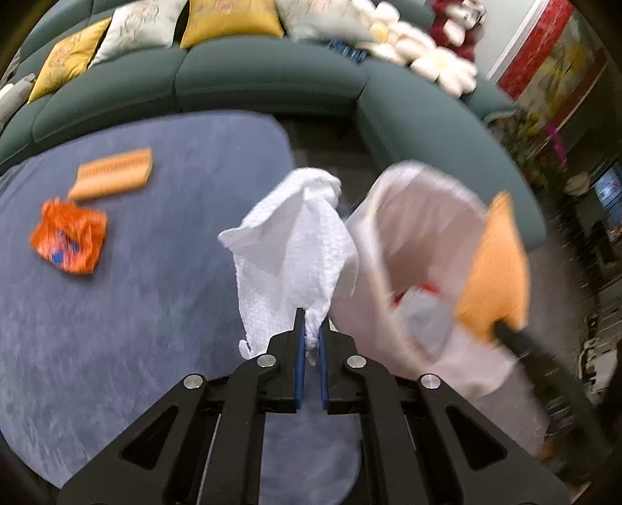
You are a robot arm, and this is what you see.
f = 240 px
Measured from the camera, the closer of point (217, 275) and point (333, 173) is point (217, 275).
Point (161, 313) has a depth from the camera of 7.8 inches.
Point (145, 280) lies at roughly 8.1 inches from the camera.
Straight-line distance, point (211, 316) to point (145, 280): 3.3 inches.
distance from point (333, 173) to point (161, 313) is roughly 35.4 inches
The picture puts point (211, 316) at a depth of 8.3 inches.
